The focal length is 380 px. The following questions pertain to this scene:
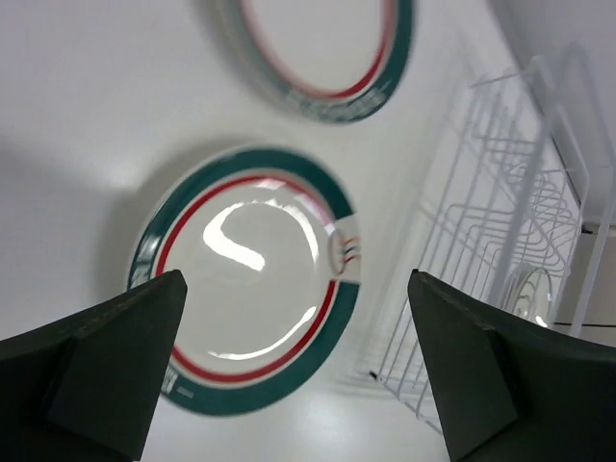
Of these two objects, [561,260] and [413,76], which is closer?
[413,76]

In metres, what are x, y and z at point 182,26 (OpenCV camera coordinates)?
(-0.080, -0.127, 0.231)

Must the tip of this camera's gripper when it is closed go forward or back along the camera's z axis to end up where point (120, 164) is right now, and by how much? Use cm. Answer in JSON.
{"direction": "forward", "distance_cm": 7.1}

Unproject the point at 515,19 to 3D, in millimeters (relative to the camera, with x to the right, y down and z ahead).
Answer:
(281, -292, 514)

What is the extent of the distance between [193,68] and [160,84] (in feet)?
0.08

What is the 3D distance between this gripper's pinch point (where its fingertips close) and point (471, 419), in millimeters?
79

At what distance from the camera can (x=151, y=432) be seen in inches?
10.02

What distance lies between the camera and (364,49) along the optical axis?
332mm

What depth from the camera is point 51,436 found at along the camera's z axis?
7.3 centimetres

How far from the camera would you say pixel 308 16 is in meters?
0.29

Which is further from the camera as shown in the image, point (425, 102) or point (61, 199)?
point (425, 102)

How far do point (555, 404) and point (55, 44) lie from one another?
0.818 feet

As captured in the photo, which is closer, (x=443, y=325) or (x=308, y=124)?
(x=443, y=325)

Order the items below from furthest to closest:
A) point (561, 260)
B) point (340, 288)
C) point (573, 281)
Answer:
point (573, 281)
point (561, 260)
point (340, 288)

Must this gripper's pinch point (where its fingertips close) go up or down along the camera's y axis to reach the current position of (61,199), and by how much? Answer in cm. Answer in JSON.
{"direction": "up", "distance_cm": 3.6}

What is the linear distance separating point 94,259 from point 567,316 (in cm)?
115.8

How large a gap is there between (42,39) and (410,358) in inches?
17.51

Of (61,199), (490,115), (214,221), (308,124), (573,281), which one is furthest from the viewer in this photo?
(573,281)

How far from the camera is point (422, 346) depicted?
0.430 feet

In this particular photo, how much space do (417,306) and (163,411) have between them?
0.21m

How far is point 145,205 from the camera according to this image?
0.23m

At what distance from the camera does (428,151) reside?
421 mm

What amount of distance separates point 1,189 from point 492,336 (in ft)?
0.74

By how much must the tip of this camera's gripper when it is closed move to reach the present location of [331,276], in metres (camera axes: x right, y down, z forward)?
(0.024, 0.022, 0.188)

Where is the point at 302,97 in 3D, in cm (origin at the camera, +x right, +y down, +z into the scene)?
(-0.7, -10.1, 28.5)

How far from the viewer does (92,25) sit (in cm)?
20.2

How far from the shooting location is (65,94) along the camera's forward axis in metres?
0.20
